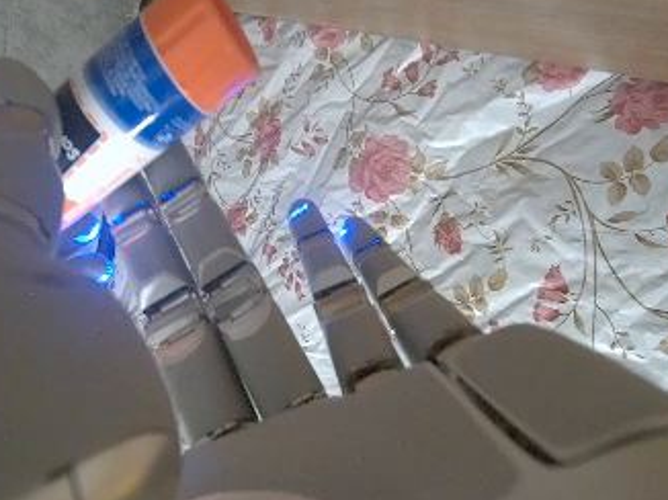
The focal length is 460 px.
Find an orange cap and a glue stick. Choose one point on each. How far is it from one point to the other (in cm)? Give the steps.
Orange cap: at (191, 25), depth ≈ 9.8 cm
Glue stick: at (173, 66), depth ≈ 10.2 cm
Offset across the image ≈ 0.8 cm
Depth offset = 10.2 − 9.8 = 0.4 cm
Distance = √(offset across the image² + depth offset²) = √(0.8² + 0.4²) = 0.9 cm
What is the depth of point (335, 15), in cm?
55.2
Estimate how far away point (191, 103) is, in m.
0.11
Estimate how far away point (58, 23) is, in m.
0.77
